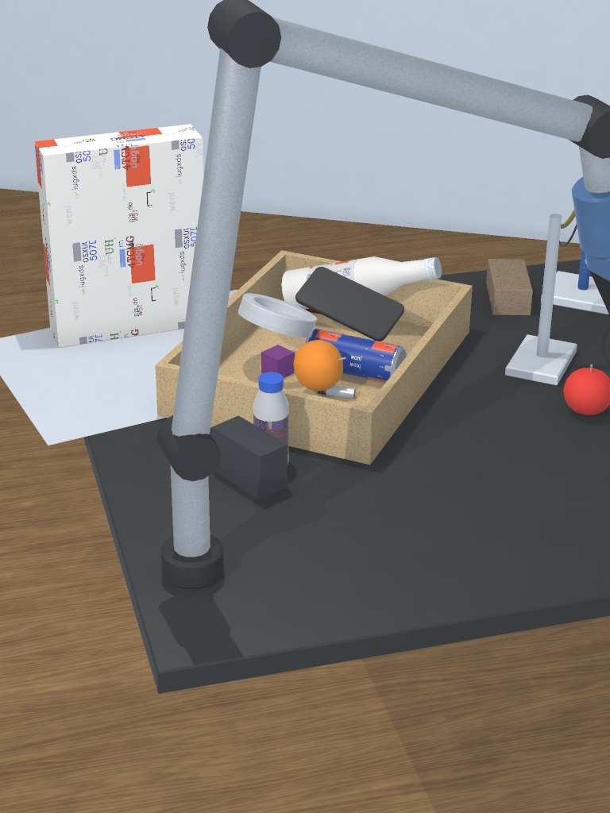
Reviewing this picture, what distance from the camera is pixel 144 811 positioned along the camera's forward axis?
2450mm

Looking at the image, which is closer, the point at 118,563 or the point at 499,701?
the point at 499,701

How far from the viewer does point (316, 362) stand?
1.977 metres

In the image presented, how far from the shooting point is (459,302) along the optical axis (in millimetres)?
2126

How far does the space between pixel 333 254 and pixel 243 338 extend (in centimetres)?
222.3

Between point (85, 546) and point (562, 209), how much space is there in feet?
6.501

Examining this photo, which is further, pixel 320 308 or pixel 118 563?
pixel 118 563

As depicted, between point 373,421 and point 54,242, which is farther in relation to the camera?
point 54,242

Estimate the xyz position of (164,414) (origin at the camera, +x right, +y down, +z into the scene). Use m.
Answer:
(-0.184, 0.010, 1.986)

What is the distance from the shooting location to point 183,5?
14.318 feet

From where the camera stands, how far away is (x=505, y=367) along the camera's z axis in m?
2.116

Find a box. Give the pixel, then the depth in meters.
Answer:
(119, 230), 2.102 meters

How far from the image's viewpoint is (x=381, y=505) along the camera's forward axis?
1812 millimetres

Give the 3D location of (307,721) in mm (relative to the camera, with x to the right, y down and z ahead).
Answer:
(5, 550, 2641)

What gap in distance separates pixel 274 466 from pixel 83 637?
1.151m

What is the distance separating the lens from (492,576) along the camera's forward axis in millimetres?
1690

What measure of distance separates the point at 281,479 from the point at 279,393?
0.341 feet

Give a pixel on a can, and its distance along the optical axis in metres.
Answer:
(364,355), 2.047 metres

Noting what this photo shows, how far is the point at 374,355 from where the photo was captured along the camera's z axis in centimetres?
204.2
